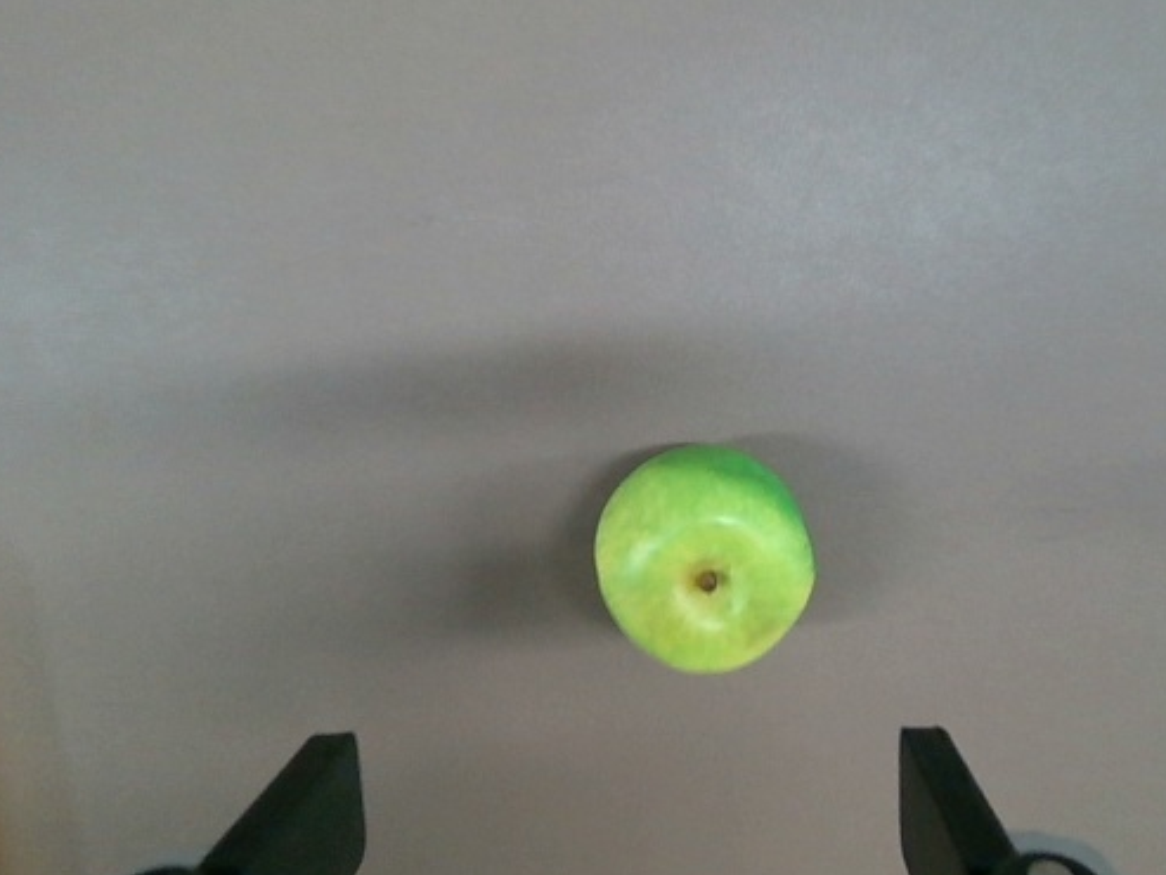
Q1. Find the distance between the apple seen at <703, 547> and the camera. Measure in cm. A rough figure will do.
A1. 32 cm

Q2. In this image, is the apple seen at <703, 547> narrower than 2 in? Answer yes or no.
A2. No

